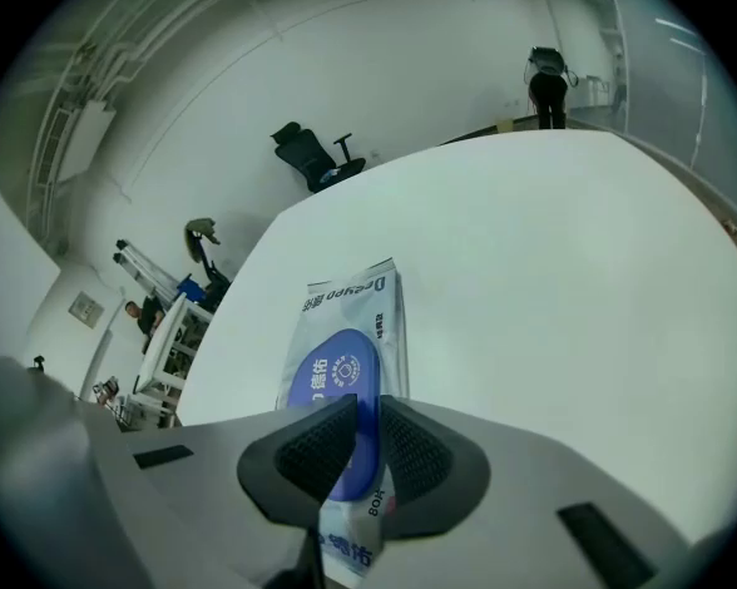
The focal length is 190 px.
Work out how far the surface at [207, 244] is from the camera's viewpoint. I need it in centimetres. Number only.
203.3
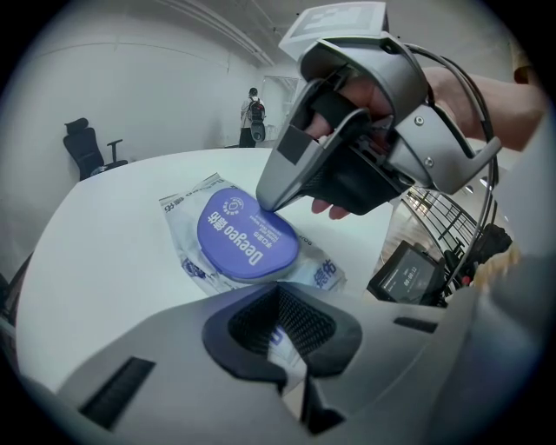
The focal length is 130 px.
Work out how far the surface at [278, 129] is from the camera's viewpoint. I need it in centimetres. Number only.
364.0
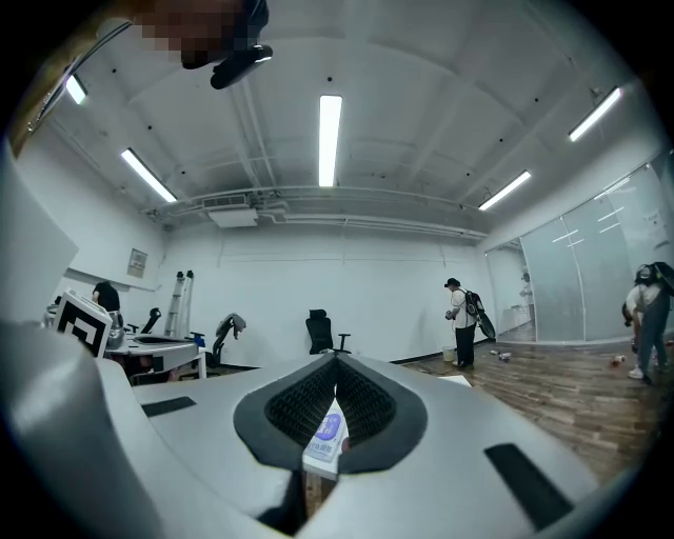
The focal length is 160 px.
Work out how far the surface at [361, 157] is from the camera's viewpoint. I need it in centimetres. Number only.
238.1
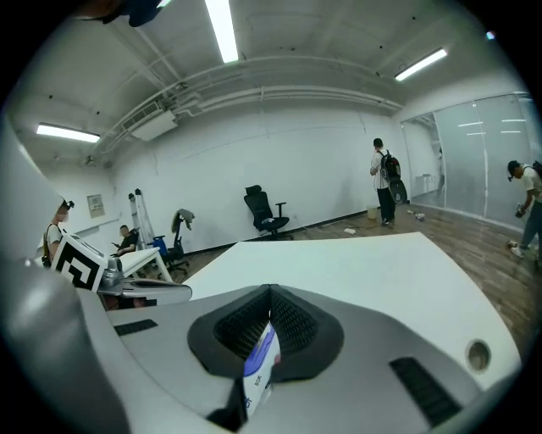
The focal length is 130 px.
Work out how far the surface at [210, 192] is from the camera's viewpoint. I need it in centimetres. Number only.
235.9
